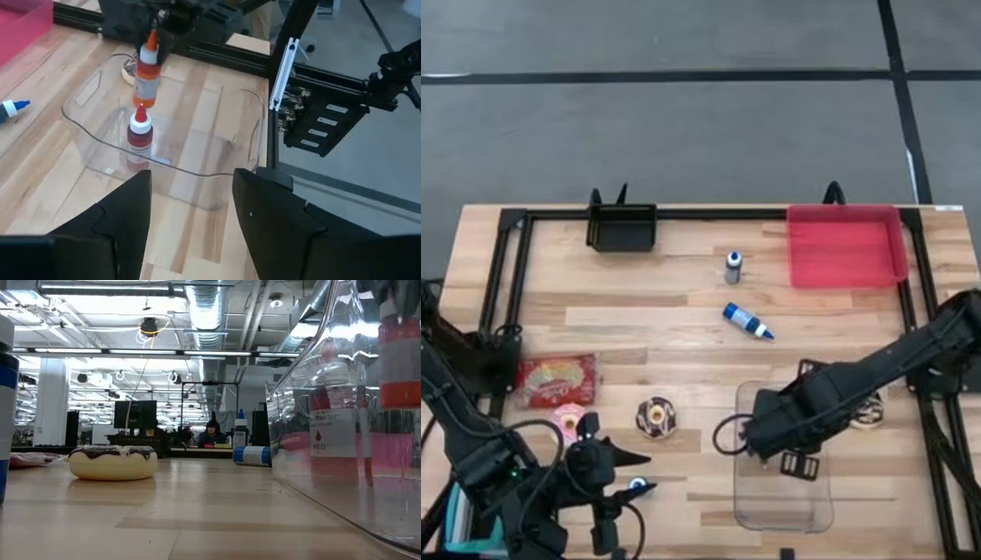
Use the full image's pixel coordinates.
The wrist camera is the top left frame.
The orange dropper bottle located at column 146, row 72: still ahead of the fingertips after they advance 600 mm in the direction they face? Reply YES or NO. NO.
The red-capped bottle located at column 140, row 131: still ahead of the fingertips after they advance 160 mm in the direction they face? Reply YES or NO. YES.
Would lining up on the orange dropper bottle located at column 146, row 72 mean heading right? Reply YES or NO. NO.
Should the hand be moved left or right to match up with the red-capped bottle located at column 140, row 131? Left.
